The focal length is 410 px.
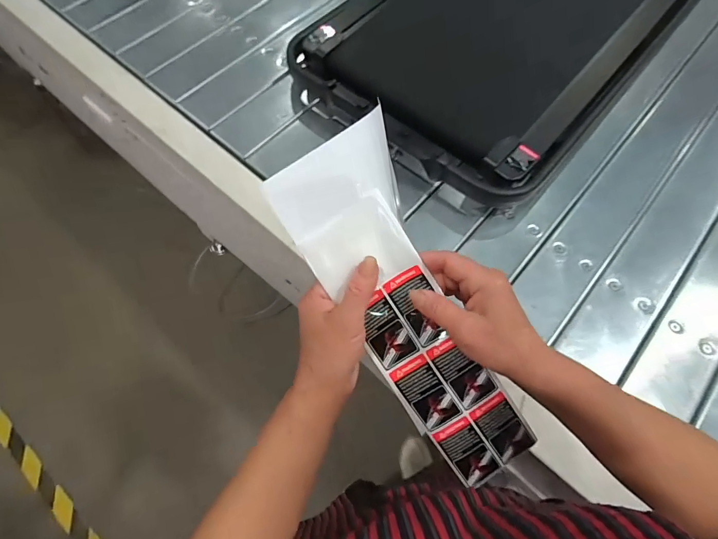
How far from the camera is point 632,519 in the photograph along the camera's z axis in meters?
0.231

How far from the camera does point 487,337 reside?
295 millimetres

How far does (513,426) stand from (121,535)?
1.353 meters

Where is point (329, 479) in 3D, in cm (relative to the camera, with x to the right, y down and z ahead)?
(-8.4, 59.6, 115.4)

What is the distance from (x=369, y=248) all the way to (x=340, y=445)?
3.271 feet

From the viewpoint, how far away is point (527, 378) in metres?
0.297

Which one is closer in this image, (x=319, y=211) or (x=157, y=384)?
(x=319, y=211)

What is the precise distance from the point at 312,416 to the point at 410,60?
3.563ft

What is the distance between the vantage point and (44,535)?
47.37 inches

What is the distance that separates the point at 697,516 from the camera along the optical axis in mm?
274

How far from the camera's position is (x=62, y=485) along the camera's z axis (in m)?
1.188

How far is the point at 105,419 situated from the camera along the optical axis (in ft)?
4.244

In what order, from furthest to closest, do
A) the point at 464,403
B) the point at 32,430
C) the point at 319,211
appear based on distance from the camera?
the point at 32,430, the point at 464,403, the point at 319,211

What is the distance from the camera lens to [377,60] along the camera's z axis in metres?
1.142

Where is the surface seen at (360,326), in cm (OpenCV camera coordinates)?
(0.1, 4.4, 31.4)

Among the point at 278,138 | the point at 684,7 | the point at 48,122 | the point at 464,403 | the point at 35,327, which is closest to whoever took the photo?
the point at 464,403

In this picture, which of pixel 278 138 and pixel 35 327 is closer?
pixel 278 138

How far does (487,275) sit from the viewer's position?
30.4cm

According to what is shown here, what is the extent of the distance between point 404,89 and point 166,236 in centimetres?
169.2

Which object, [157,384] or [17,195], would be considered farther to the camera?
[17,195]

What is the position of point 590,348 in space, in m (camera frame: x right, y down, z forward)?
(0.351, 0.120, 0.616)

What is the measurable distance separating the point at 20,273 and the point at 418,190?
1638mm

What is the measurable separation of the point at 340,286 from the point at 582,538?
0.711ft
